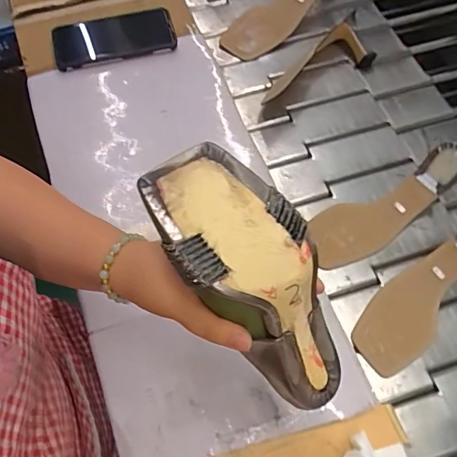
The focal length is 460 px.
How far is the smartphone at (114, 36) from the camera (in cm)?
63.3
